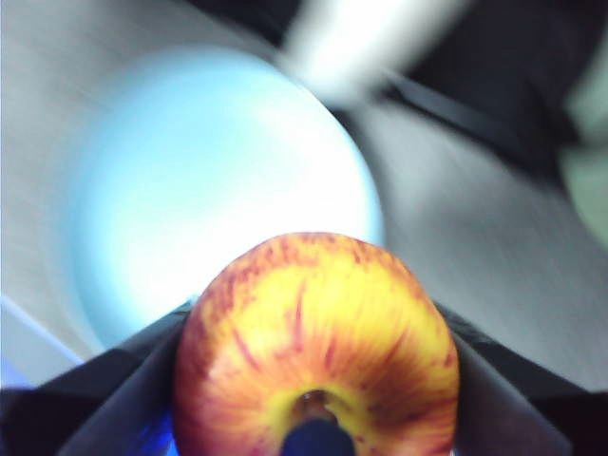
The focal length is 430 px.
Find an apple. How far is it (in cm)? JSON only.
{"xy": [315, 327], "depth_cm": 8.6}
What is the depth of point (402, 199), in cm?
26.2
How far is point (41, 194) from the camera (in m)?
0.304
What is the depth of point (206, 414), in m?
0.088
